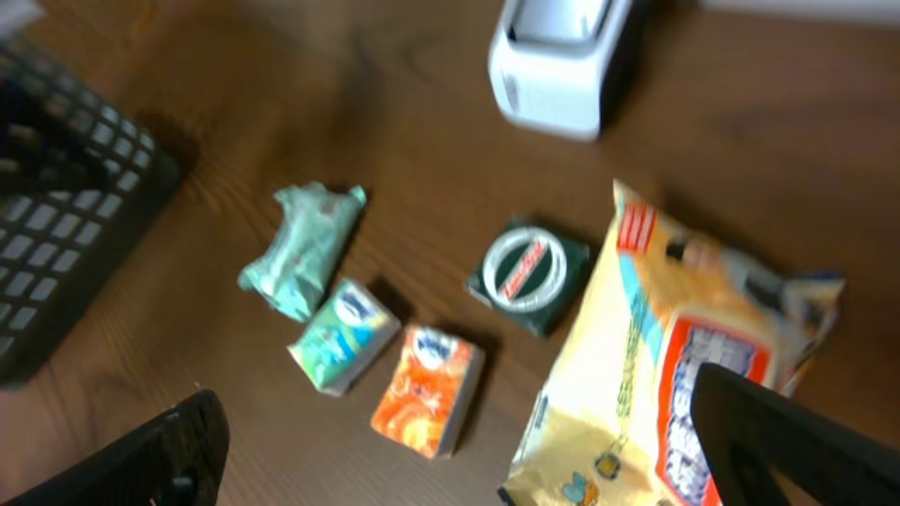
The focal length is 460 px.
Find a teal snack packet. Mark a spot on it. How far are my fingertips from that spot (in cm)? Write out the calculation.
Where the fingertips would meet: at (444, 418), depth: about 9.5 cm
Teal snack packet: at (288, 274), depth: about 37.0 cm
Ahead = object depth - fingertip depth = 37.0 - 9.5 = 27.5 cm
Right of the fingertips: about -12.7 cm
Down from the fingertips: about -1.5 cm
Distance = sqrt(ahead^2 + right^2 + down^2) = sqrt(27.5^2 + (-12.7)^2 + (-1.5)^2) = 30.3 cm
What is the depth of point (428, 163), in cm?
40.1
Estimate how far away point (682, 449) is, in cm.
21.0
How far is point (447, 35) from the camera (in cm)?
45.5
